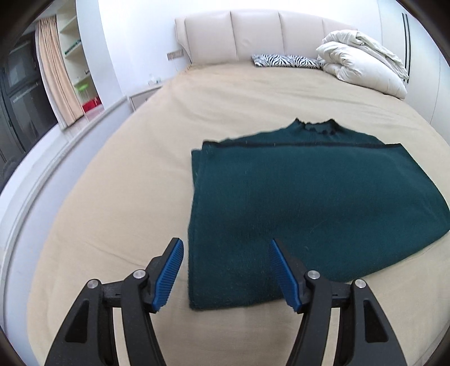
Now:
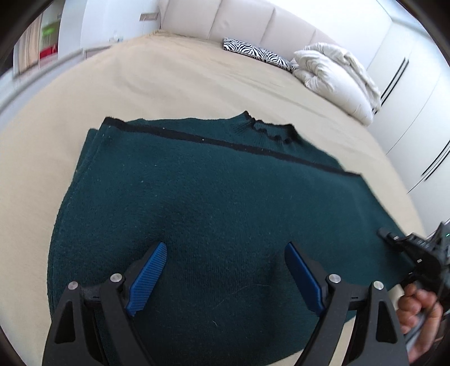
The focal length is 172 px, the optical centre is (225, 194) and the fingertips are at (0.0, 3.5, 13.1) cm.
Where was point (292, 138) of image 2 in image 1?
[335, 129]
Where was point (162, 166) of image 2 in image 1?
[252, 167]
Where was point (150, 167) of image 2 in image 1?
[244, 169]
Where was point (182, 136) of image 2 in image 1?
[259, 145]
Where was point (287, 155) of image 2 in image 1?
[335, 142]
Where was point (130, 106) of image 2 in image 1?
[212, 132]
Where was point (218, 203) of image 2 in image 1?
[294, 185]
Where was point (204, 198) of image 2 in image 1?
[285, 184]
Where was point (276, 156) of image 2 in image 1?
[327, 145]
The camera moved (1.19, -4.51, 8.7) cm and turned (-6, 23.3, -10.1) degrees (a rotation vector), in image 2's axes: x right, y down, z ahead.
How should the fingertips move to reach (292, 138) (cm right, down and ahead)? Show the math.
In image 1: (335, 129)
Lens distortion: too large to triangulate
Depth by eye ≈ 27.1 cm
Right of the camera ≈ 11.7 cm
Down from the camera ≈ -9.8 cm
Offset = (right, down, depth) − fingertips = (11.7, -9.8, 27.1) − (0.0, 3.5, 13.1) = (11.7, -13.3, 14.0) cm
Between the fingers? no
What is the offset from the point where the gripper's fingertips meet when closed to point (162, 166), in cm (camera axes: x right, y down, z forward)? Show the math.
In image 1: (252, 167)
Lens distortion: too large to triangulate
Depth by eye ≈ 14.2 cm
Right of the camera ≈ -5.4 cm
Down from the camera ≈ -2.5 cm
Offset = (right, down, depth) − fingertips = (-5.4, -2.5, 14.2) − (0.0, 3.5, 13.1) = (-5.4, -6.0, 1.1) cm
Between the fingers? no
